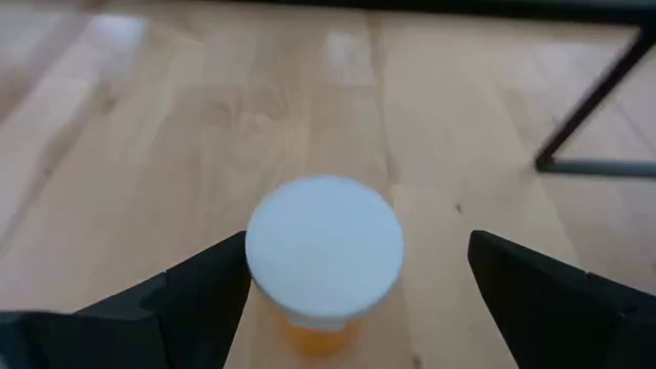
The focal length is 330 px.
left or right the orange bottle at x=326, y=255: Left.
